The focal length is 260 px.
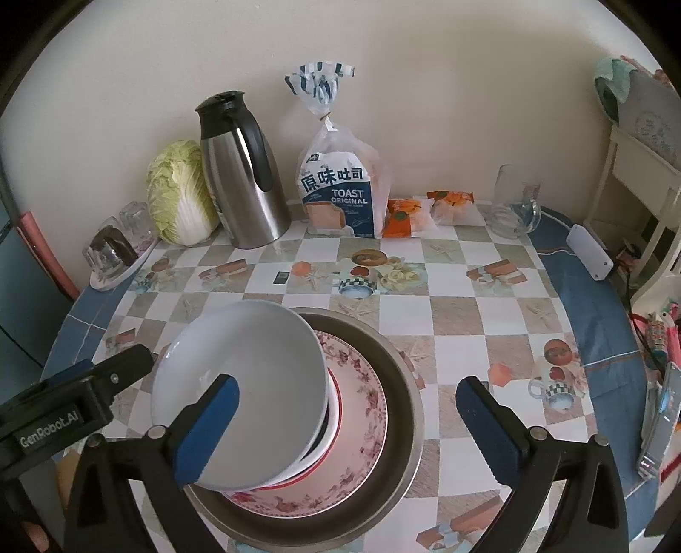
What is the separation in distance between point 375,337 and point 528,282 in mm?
277

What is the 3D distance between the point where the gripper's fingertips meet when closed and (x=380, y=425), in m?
0.092

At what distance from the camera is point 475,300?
0.323 meters

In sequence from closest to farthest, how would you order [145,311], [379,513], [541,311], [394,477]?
[379,513]
[394,477]
[541,311]
[145,311]

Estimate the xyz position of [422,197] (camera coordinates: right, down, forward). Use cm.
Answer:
(15.1, -20.0, 46.6)

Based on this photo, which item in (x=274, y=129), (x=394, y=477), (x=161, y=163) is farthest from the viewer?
(x=274, y=129)

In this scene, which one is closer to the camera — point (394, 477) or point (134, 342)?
point (394, 477)

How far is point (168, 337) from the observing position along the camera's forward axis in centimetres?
33.4

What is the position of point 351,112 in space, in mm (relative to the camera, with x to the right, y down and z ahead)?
(12, -338, 381)

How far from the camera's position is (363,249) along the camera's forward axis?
1.334 feet

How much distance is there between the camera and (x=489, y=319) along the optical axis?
302 mm

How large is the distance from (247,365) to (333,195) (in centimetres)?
28.9

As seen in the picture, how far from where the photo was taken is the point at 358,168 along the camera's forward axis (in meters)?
0.327

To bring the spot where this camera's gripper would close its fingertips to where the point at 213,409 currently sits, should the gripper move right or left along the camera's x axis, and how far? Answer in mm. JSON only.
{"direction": "left", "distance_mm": 50}

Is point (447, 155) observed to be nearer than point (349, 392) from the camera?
No

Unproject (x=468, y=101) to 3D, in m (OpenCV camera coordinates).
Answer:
(0.222, -0.358, 0.331)

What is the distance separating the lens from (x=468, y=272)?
354 millimetres

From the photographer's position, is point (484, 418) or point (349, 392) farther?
point (349, 392)

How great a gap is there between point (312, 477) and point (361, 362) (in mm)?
113

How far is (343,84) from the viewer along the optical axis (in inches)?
13.40

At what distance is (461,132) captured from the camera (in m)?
0.381

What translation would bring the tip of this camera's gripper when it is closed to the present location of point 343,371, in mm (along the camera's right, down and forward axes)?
(-3, 32, 113)

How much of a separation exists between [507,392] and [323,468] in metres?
0.210

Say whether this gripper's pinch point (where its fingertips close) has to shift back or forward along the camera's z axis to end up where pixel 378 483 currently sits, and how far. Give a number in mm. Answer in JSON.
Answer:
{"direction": "forward", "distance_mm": 31}

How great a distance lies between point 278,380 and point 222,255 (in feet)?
1.237

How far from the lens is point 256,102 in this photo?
36.9 cm

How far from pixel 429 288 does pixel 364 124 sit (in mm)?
320
